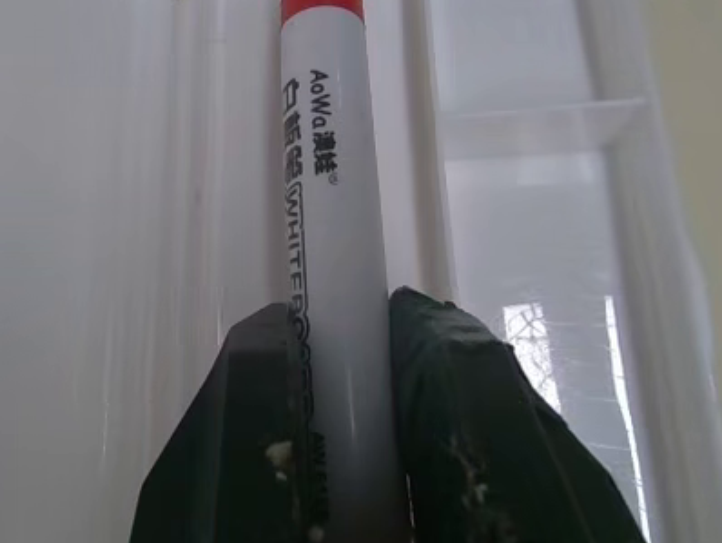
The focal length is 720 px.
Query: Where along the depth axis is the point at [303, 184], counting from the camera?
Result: I'd estimate 10.7 centimetres.
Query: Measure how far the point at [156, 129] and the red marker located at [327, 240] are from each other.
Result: Around 6.9 centimetres, point to point.
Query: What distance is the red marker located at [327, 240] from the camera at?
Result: The depth is 10.0 centimetres.
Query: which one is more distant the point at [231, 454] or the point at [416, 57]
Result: The point at [416, 57] is the more distant one.
